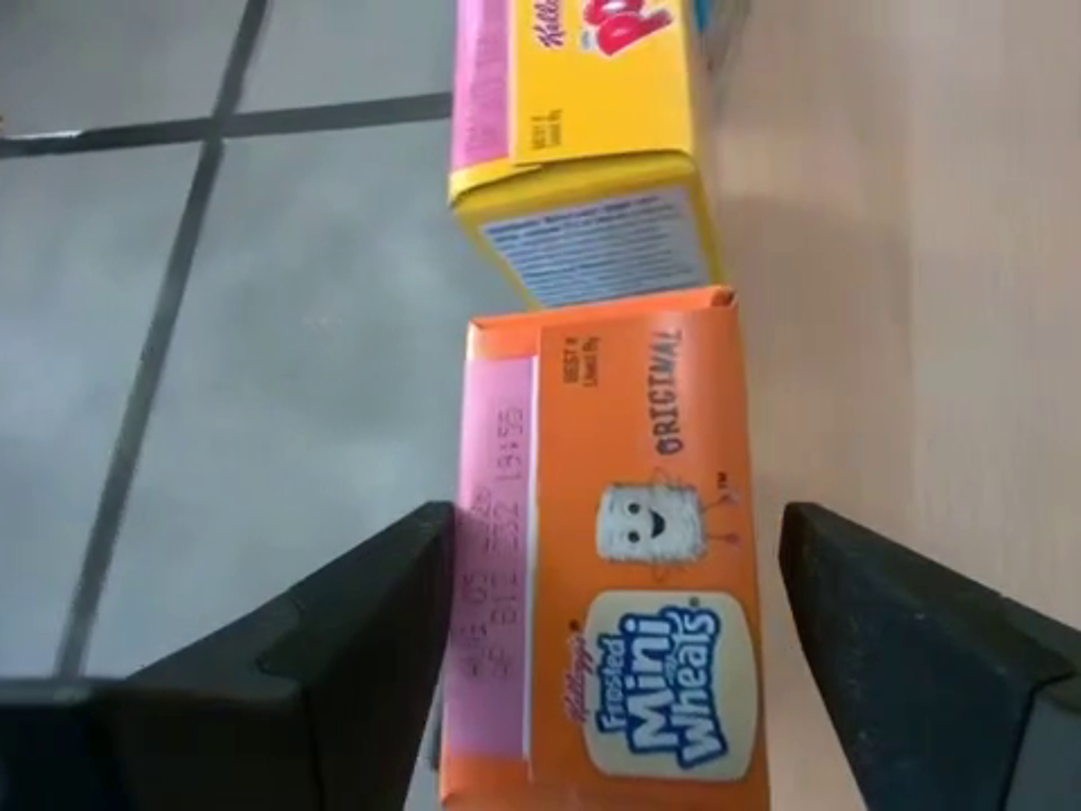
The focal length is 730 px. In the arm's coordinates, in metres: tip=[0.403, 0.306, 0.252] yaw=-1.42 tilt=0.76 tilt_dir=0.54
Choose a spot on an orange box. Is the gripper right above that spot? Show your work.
Orange box: pixel (615, 562)
Spot straight below the gripper: (631, 540)
Gap right in the image ≈ 0.002 m
Gap up in the image ≈ -0.005 m
Image right, in the arm's axes = (cos(yaw), sin(yaw)) = (cos(-1.42), sin(-1.42)) = (0.150, -0.989)
Image up, in the arm's axes = (-sin(yaw), cos(yaw)) = (0.989, 0.150)
Move = gap right * image right + gap up * image up = 0.002 * (0.150, -0.989) + (-0.005) * (0.989, 0.150) = (-0.005, -0.003) m
Target = tip + move = (0.403, 0.306) + (-0.005, -0.003) = (0.398, 0.303) m
Length of the move = sqrt((-0.005)^2 + (-0.003)^2) = 0.006 m
Lined up (within 0.02 m)? 0.006 < 0.02, so yes
